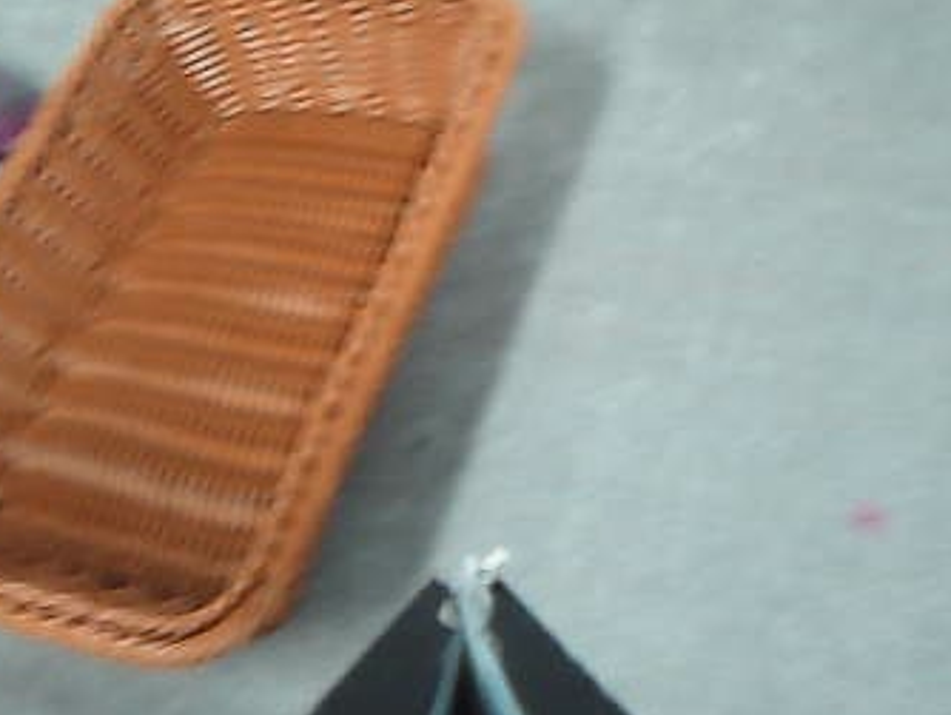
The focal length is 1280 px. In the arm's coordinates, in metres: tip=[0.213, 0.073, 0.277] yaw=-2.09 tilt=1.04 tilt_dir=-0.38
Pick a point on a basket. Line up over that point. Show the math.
Basket: pixel (192, 323)
Spot straight below the gripper: below the image
Offset right in the image ≈ -0.178 m
Offset up in the image ≈ 0.267 m
Image right, in the arm's axes = (cos(yaw), sin(yaw)) = (cos(-2.09), sin(-2.09)) = (-0.496, -0.868)
Image up, in the arm's axes = (-sin(yaw), cos(yaw)) = (0.868, -0.496)
Move = offset right * image right + offset up * image up = -0.178 * (-0.496, -0.868) + 0.267 * (0.868, -0.496) = (0.320, 0.022) m
Goal = tip + move = (0.213, 0.073) + (0.320, 0.022) = (0.533, 0.095) m
Distance to move = sqrt(0.320^2 + 0.022^2) = 0.321 m
Lined up before moving (within 0.02 m)? 0.321 >= 0.02, so no
